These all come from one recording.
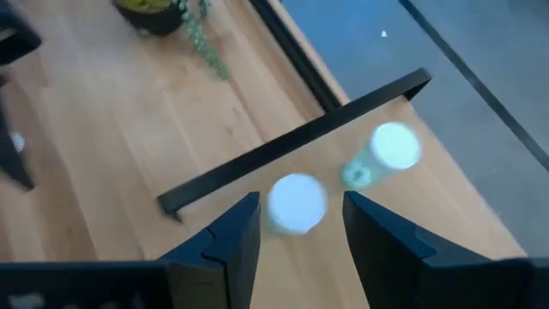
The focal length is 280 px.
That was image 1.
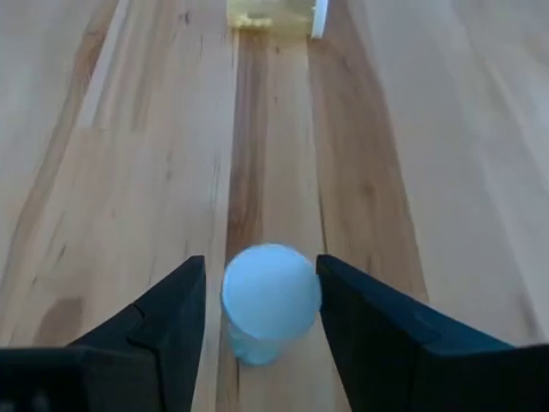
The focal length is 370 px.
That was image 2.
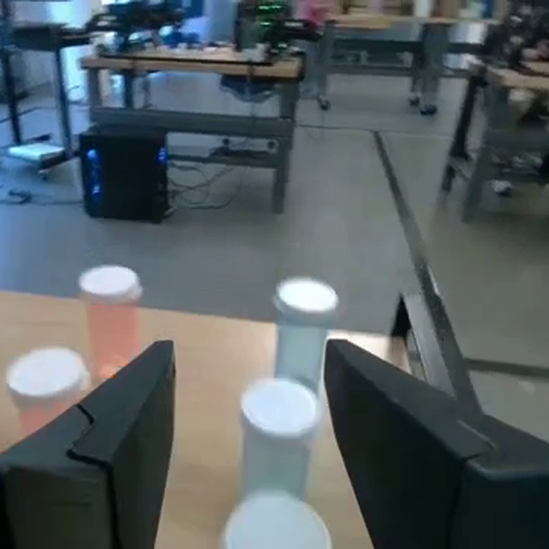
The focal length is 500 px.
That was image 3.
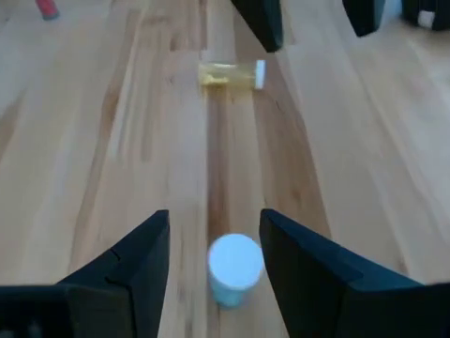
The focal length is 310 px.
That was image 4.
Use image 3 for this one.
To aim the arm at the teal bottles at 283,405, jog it 13mm to the right and 41mm down.
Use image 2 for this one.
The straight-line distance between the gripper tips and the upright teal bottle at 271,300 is 14mm.
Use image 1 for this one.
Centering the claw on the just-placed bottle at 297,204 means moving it 3mm to the left and 11mm down.
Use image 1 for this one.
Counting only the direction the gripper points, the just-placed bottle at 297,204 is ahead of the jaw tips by 17mm.
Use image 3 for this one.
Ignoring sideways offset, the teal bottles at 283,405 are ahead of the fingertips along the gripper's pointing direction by 41mm.
